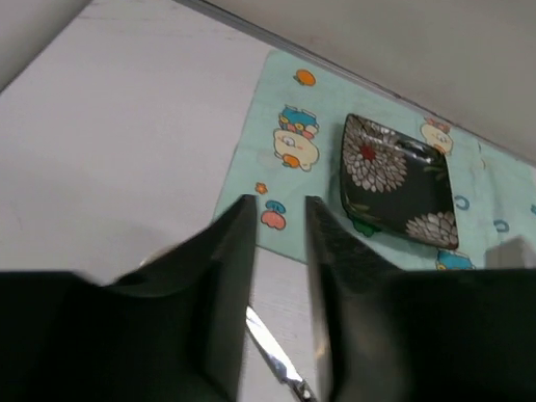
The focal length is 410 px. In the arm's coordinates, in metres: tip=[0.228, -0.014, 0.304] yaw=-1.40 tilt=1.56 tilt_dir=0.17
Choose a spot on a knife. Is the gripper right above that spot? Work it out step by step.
Knife: pixel (278, 363)
Where the gripper would land: (164, 367)
Offset right in the image ≈ 0.112 m
Offset up in the image ≈ 0.012 m
Image right, in the arm's axes = (cos(yaw), sin(yaw)) = (cos(-1.40), sin(-1.40)) = (0.170, -0.985)
Image up, in the arm's axes = (-sin(yaw), cos(yaw)) = (0.985, 0.170)
Move = offset right · image right + offset up · image up = 0.112 · (0.170, -0.985) + 0.012 · (0.985, 0.170) = (0.031, -0.108) m
Target = tip + move = (0.228, -0.014) + (0.031, -0.108) = (0.259, -0.122) m
Distance to move = √(0.031² + (-0.108)²) = 0.112 m
Lined up (within 0.02 m)? 0.112 ≥ 0.02, so no
